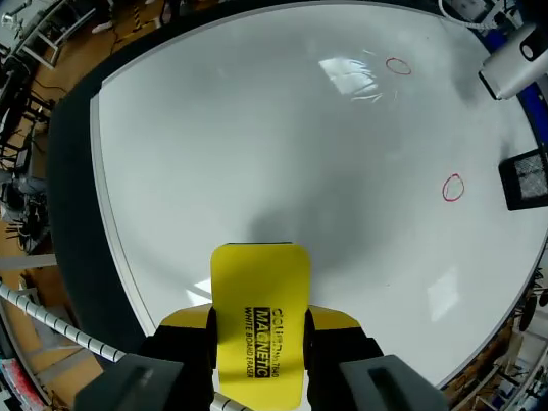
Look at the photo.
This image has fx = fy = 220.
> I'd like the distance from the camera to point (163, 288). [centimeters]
16.6 centimeters
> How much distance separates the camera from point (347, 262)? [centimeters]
17.0 centimeters
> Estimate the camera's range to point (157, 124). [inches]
7.3 inches
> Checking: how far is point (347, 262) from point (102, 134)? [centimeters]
29.5 centimeters
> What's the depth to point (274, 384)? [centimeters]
8.3 centimeters
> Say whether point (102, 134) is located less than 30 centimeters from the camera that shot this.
yes
